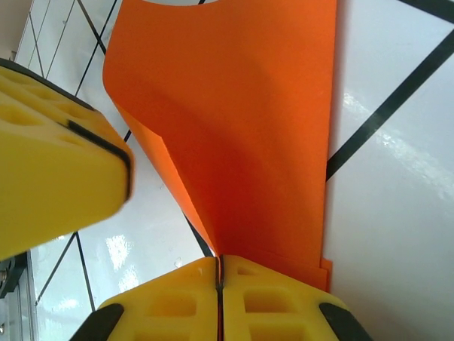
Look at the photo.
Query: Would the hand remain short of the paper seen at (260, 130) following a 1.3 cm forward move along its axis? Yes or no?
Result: yes
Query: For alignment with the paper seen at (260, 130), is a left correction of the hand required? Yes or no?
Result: no
